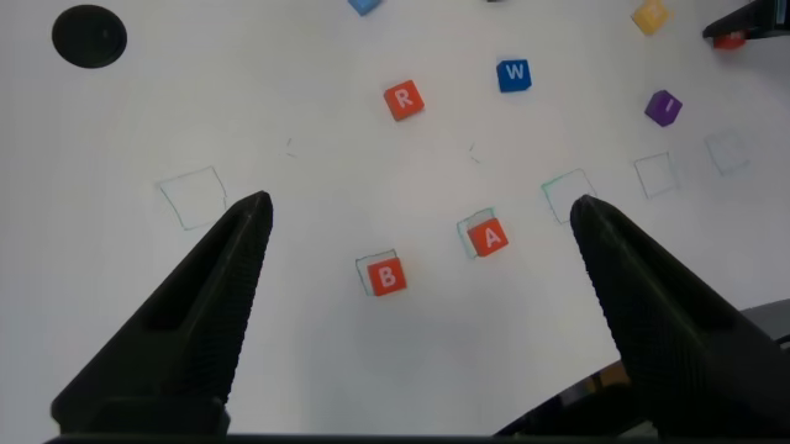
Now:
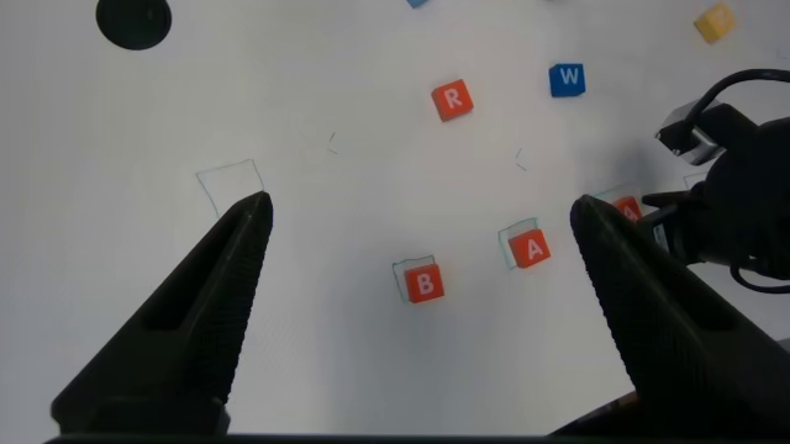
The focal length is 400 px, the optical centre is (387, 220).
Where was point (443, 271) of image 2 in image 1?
[405, 264]
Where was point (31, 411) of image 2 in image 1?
out of view
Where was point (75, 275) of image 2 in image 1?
[41, 288]
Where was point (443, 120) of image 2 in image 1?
[396, 119]
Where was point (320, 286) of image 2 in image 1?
[284, 285]
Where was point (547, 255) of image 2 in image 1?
[505, 243]
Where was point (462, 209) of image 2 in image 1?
[419, 203]
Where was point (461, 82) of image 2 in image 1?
[410, 82]
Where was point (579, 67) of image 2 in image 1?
[524, 62]
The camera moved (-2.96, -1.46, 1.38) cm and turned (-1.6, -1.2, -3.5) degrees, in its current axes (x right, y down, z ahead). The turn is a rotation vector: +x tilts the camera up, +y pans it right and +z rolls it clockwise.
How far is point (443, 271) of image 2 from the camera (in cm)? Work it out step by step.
Same point in image 1: (405, 264)
Lens distortion: small
Corrected for the turn = (405, 264) rotated by (1.6, 1.2, 3.5) degrees = (411, 254)
Disparity in x = 411 − 443 = -32 px
Pixels from centre = 411 − 387 = 24 px
Depth = (focal length × move right − pixels from centre × move ahead) ÷ disparity = (400 × (-2.96) − 24 × 1.38) ÷ (-32) = (-1184 − 33.12) ÷ (-32) = -1217.12 ÷ (-32) = 38.0 cm
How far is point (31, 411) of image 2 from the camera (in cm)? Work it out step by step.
Same point in image 1: out of view, so can't triangulate
Depth by eye ≈ 30.9 cm
